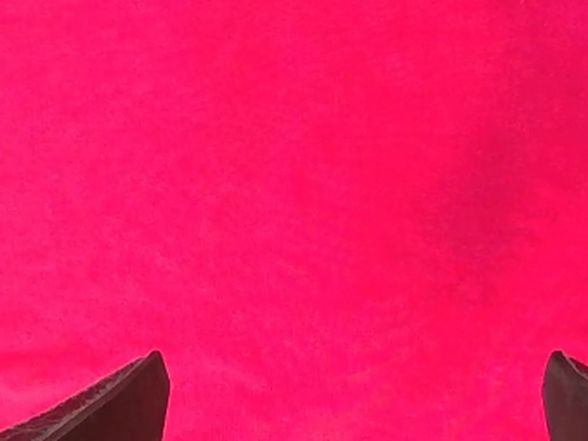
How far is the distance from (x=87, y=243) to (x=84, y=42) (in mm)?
65

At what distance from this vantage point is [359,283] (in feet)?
0.680

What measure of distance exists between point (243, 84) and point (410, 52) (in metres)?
0.051

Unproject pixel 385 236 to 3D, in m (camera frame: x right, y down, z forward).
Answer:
(0.028, 0.005, 0.201)

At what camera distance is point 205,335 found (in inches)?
9.09

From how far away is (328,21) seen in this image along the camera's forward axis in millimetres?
195

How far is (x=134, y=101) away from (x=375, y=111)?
78 millimetres

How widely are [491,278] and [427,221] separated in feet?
0.082

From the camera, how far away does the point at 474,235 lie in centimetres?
19.2

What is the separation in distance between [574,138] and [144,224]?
13.6 cm

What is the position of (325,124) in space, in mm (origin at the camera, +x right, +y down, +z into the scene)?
(9, -28, 201)

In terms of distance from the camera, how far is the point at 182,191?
0.729ft

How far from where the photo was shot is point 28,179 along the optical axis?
24.2 centimetres

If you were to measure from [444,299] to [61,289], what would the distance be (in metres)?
0.136

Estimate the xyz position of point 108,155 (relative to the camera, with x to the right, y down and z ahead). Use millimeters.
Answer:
(-59, -21, 229)

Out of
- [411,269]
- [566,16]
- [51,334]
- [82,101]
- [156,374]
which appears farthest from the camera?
[51,334]

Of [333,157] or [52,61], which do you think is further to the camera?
[52,61]

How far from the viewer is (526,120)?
0.181 meters

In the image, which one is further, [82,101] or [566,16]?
[82,101]

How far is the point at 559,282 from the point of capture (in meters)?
0.186

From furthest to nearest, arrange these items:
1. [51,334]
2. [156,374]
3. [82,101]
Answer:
1. [51,334]
2. [82,101]
3. [156,374]

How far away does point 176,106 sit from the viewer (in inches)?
8.55
